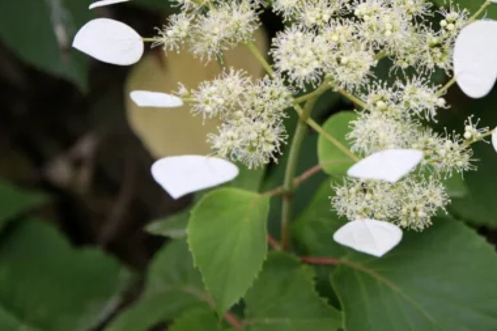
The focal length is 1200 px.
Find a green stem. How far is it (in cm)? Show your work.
Location: (293, 170)
Endpoints: (283, 249), (310, 98)
Apparent span = sqrt((310 - 283)^2 + (249 - 98)^2) = 153 px
True span ≈ 6.2 cm
Depth = focal length * true span / apparent span = 1200 * 6.2 / 153 = 48.6 cm
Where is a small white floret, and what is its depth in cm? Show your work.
Location: (191, 173)
Endpoints: (152, 175), (237, 170)
Apparent span = sqrt((237 - 152)^2 + (175 - 170)^2) = 85 px
True span ≈ 2.9 cm
Depth = focal length * true span / apparent span = 1200 * 2.9 / 85 = 40.9 cm
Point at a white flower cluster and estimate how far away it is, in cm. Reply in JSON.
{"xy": [340, 58], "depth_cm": 43.3}
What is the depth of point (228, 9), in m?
0.455
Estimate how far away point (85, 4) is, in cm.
70.6
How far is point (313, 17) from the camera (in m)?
0.441
